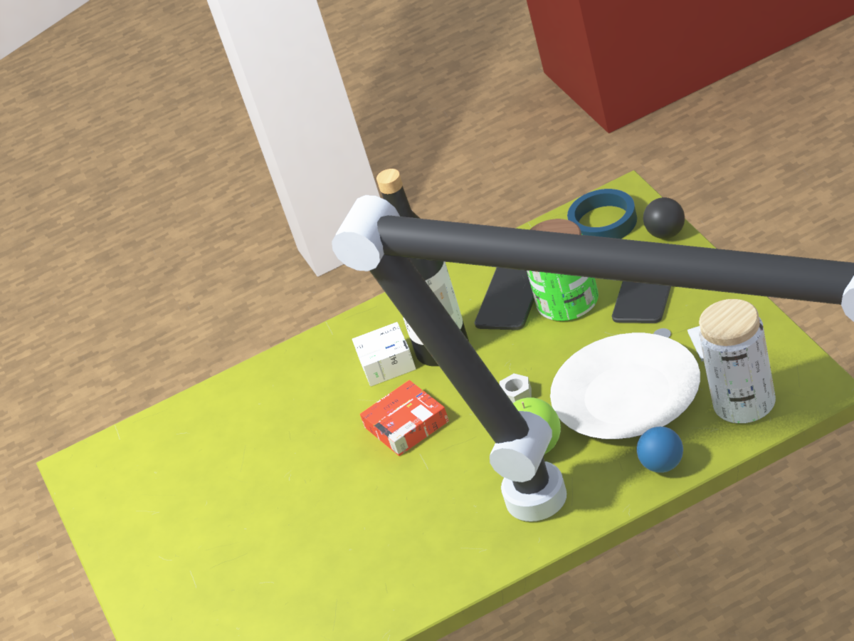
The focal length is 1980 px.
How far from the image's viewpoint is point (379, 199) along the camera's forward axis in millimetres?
2233

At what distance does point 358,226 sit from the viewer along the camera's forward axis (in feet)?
7.220

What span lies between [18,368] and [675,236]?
1762 millimetres

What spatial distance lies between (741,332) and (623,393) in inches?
9.21

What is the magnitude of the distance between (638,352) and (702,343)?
7.84 inches

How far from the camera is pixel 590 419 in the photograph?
8.299ft

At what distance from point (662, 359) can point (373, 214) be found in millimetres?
542

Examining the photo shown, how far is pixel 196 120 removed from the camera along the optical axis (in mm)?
4600

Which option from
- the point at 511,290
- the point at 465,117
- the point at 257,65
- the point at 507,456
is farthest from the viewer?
the point at 465,117

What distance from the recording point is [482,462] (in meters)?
2.530

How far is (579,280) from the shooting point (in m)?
2.652

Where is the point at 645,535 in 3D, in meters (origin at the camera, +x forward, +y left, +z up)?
(3.309, -0.367, -0.360)

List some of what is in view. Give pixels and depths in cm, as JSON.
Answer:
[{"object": "plate", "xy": [625, 385], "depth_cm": 256.7}]

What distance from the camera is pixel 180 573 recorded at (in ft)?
8.235

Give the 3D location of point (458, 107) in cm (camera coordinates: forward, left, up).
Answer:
(438.0, -7.0, 47.1)

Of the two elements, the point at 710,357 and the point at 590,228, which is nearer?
the point at 710,357

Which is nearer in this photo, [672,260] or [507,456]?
[672,260]

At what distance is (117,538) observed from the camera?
8.486 ft
